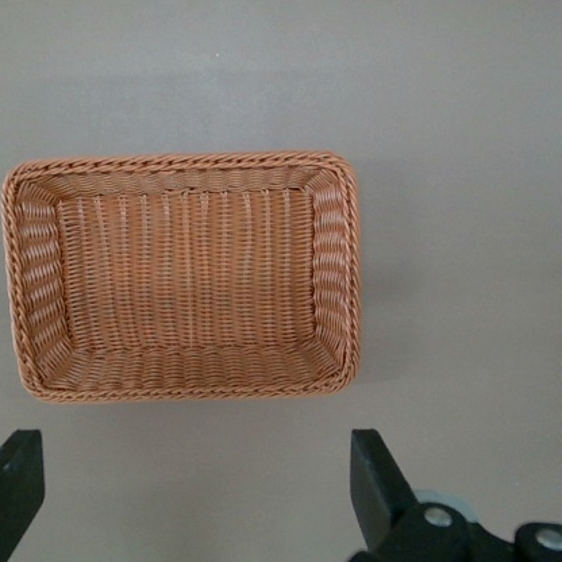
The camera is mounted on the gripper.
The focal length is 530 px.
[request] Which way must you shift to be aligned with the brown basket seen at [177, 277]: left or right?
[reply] left
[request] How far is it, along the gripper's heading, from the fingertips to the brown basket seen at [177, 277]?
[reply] 39.8 centimetres
